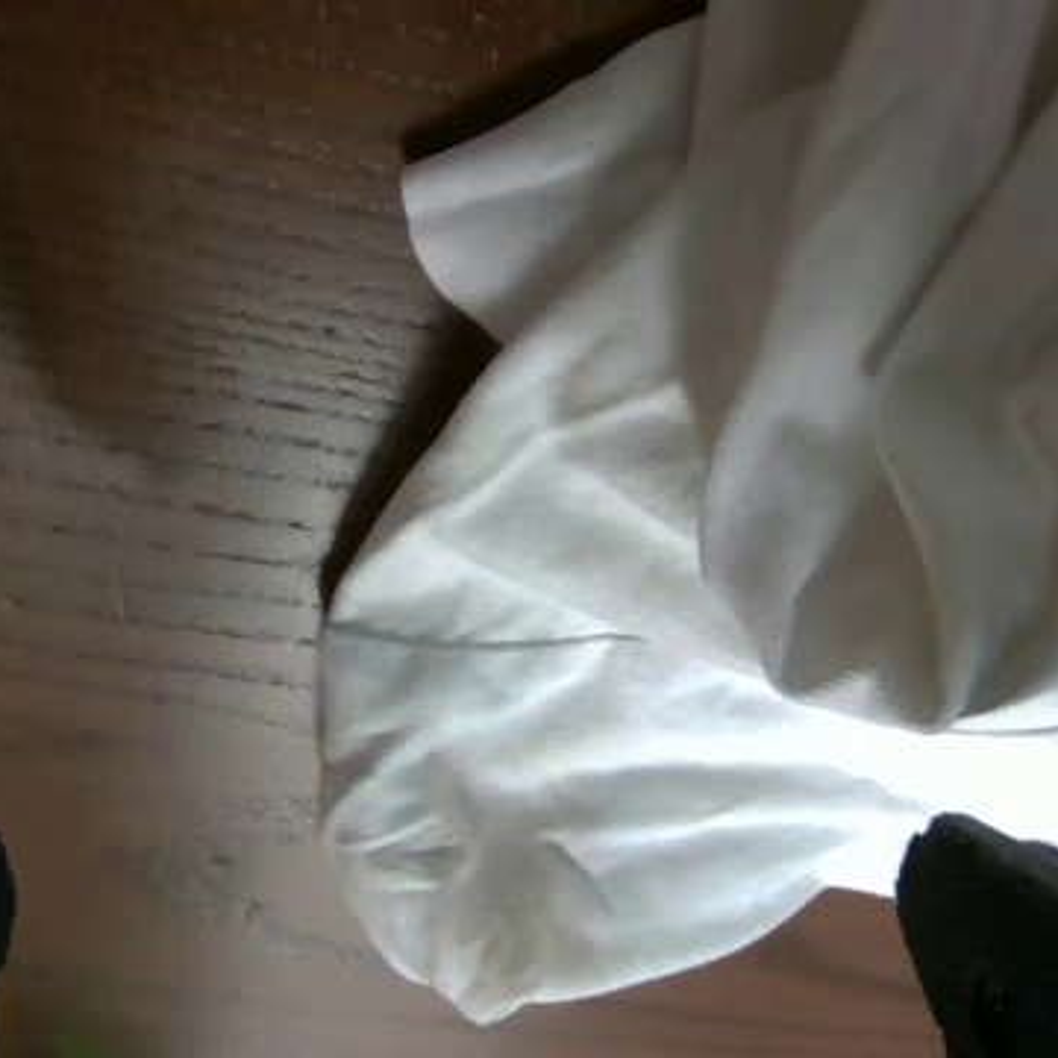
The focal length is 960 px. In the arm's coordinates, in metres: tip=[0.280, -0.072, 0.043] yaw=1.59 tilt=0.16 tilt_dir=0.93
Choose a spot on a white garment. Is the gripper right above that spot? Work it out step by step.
White garment: at (880, 539)
Spot straight below the gripper: (414, 609)
Offset right in the picture ≈ 0.042 m
Offset up in the picture ≈ 0.031 m
Picture right, in the arm's axes = (cos(yaw), sin(yaw)) = (cos(1.59), sin(1.59)) = (-0.019, 1.000)
Picture up, in the arm's axes = (-sin(yaw), cos(yaw)) = (-1.000, -0.019)
Move = offset right · picture right + offset up · picture up = 0.042 · (-0.019, 1.000) + 0.031 · (-1.000, -0.019) = (-0.032, 0.041) m
Goal = tip + move = (0.280, -0.072) + (-0.032, 0.041) = (0.248, -0.031) m
Distance to move = √((-0.032)² + 0.041²) = 0.052 m
Lined up (within 0.02 m)? 0.052 ≥ 0.02, so no
